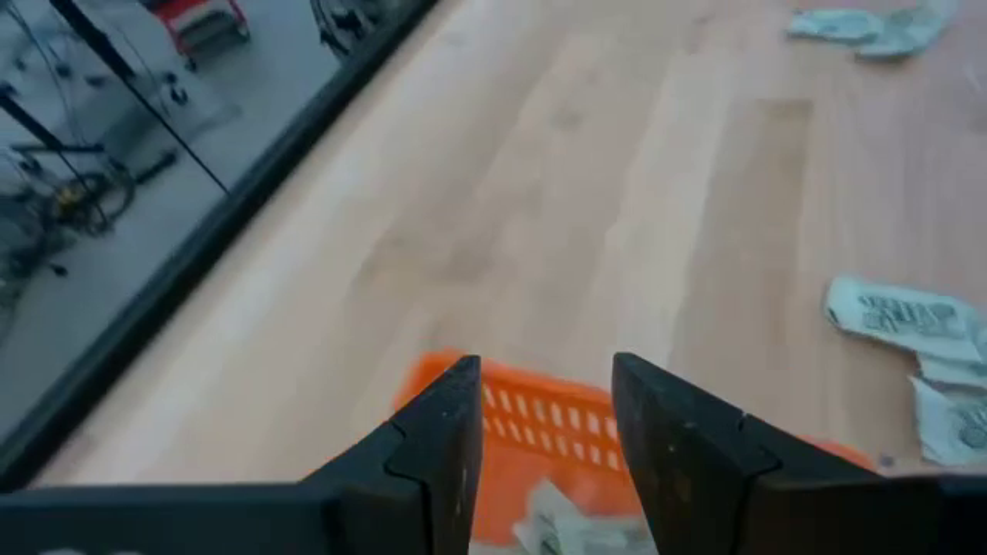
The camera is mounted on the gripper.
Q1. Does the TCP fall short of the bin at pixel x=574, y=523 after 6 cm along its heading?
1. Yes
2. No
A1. 2

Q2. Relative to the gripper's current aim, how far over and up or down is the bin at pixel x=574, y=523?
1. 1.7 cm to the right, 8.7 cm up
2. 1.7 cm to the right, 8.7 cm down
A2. 2

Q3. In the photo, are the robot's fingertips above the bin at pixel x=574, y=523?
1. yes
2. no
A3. 1

